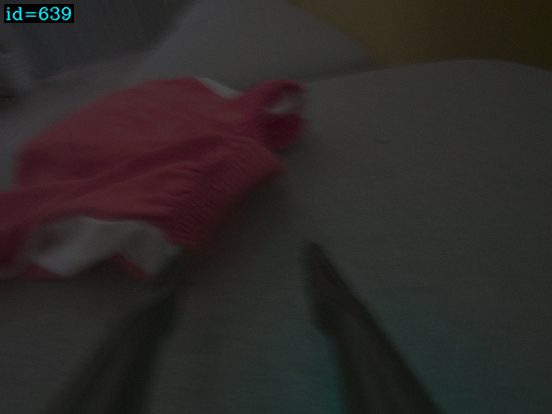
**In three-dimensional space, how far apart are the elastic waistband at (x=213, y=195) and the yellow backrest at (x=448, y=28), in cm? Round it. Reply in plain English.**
52 cm or so.

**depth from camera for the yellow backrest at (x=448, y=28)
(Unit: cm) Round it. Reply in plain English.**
47 cm or so.

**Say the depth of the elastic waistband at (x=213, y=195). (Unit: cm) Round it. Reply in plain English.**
Its depth is about 13 cm.

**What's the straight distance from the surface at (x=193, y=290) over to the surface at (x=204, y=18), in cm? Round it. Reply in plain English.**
My estimate is 118 cm.

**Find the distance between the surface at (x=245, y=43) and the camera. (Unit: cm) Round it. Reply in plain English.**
Looks like 61 cm.

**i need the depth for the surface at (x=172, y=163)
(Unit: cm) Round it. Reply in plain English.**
I'd estimate 13 cm.

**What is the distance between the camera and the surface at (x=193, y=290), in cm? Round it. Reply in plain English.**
Maybe 13 cm.

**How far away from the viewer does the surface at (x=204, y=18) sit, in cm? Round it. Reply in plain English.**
I'd say 105 cm.

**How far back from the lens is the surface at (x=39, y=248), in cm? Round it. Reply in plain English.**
I'd say 13 cm.

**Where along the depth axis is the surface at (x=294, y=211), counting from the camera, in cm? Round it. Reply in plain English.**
I'd say 17 cm.

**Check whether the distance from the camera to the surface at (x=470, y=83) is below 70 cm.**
yes

